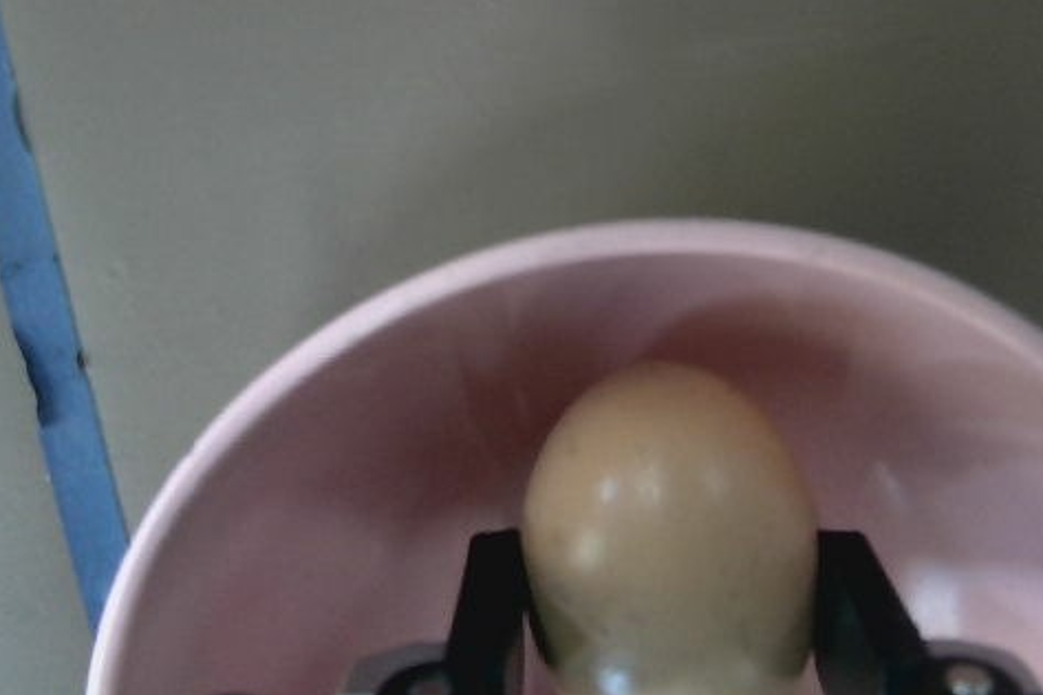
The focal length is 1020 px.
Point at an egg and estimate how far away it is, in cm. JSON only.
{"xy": [667, 530], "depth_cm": 13.2}
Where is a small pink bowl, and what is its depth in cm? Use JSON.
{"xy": [1035, 530], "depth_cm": 13.6}
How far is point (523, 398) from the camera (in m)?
0.15
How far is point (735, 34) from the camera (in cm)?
15.5
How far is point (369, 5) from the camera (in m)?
0.15
